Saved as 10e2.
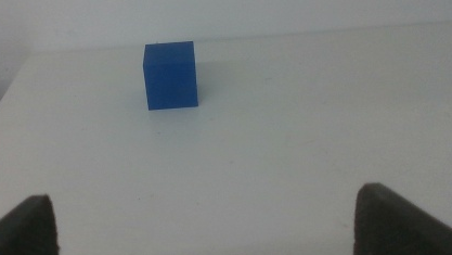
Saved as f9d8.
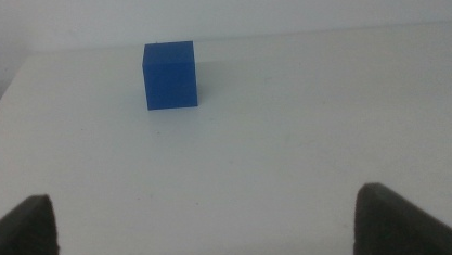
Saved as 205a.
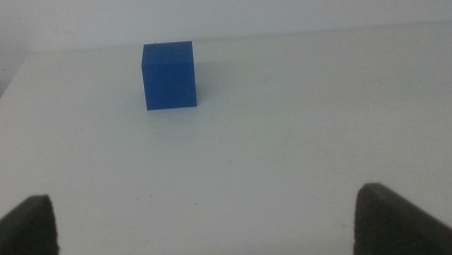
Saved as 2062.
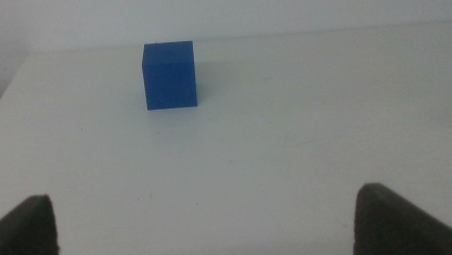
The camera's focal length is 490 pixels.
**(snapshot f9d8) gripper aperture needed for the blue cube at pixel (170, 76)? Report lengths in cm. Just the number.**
4.9

